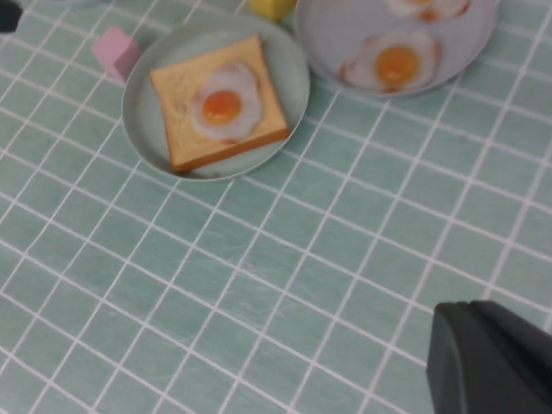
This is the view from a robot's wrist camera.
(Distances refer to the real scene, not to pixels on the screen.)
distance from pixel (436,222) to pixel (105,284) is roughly 29.8 centimetres
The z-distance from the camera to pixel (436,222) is 44.8 centimetres.
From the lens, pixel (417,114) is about 48.9 centimetres away.
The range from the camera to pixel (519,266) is 42.4 centimetres.
